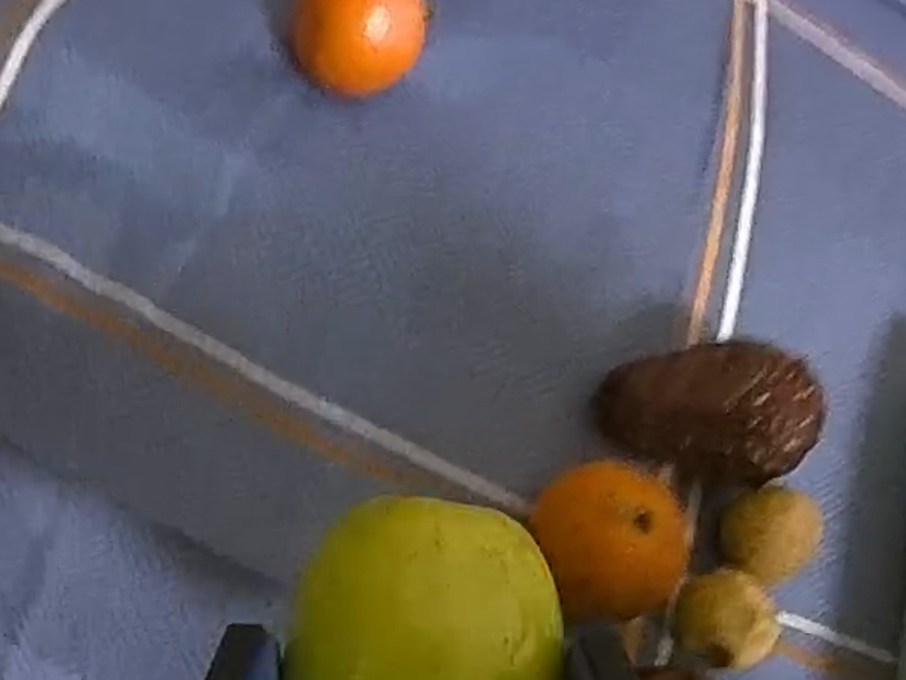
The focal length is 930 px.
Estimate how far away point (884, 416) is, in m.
0.26
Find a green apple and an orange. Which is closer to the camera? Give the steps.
Green apple: at (424, 647), depth ≈ 10.8 cm
Orange: at (608, 525), depth ≈ 18.6 cm
Comparison: 10.8 < 18.6
Answer: green apple
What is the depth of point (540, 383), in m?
0.22
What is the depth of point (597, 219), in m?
0.24
